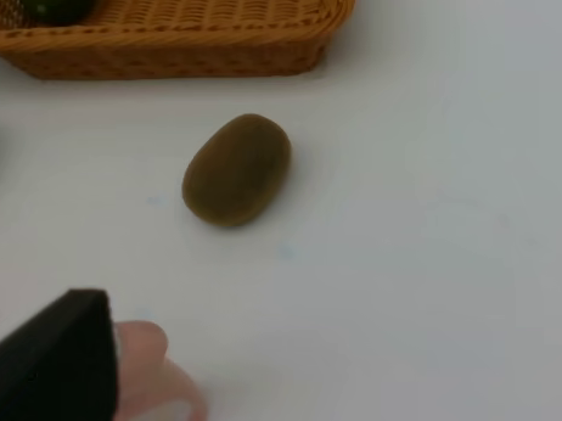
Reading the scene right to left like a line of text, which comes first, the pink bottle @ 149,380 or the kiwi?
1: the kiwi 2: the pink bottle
1: the kiwi
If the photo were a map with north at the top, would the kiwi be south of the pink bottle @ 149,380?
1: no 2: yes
1: no
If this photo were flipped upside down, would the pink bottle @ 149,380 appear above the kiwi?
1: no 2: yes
2: yes
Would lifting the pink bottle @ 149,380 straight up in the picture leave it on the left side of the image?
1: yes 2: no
1: yes
